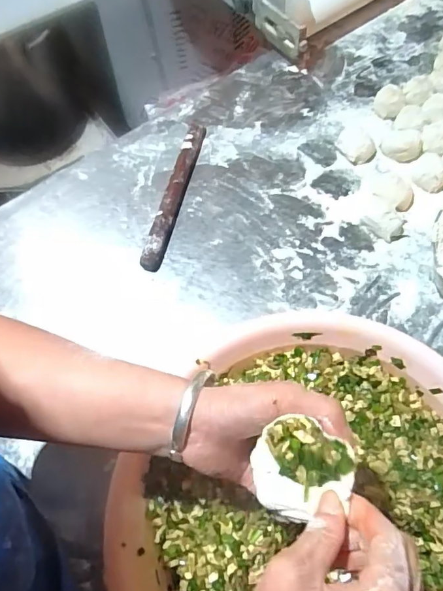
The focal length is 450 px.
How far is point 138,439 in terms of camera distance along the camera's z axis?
29.9 cm

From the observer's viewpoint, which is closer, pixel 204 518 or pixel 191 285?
pixel 204 518

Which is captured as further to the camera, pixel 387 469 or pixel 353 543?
pixel 387 469

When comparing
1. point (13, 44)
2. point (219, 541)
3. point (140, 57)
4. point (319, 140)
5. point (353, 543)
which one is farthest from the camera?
point (140, 57)

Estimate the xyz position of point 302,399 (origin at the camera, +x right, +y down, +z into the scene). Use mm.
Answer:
(52, 66, 282)

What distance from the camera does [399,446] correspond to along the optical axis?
399mm

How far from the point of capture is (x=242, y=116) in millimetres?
724

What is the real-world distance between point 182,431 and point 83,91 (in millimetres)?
1308

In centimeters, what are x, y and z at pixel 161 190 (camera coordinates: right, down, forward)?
(-8.9, -15.7, 67.3)

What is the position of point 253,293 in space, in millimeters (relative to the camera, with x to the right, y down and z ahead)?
(44, -3, 594)

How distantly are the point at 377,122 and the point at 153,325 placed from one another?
461mm

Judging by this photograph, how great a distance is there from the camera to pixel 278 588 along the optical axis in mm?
205

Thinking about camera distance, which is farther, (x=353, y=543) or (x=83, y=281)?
(x=83, y=281)

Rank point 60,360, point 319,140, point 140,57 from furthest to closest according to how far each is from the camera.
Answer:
1. point 140,57
2. point 319,140
3. point 60,360

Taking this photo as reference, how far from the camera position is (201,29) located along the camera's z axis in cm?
122.9

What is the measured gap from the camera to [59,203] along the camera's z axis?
2.233 ft

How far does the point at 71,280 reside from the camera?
0.628 metres

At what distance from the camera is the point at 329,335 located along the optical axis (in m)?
0.439

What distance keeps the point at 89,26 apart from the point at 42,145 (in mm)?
349

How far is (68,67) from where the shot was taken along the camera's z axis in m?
1.273

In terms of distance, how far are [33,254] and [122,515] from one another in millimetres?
404

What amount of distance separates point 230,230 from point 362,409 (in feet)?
1.050

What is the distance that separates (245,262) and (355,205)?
181mm
